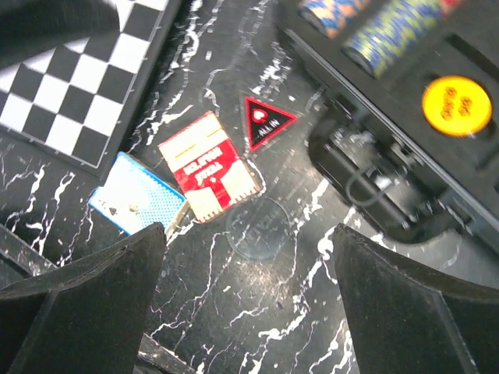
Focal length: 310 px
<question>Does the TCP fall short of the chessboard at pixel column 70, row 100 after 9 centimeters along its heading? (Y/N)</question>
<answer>Y</answer>
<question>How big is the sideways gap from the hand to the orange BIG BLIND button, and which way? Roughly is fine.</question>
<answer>right: 17 centimeters</answer>
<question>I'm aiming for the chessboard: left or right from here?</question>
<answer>left</answer>
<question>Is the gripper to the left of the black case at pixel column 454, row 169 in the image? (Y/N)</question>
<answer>Y</answer>
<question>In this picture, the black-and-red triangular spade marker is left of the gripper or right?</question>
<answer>right</answer>
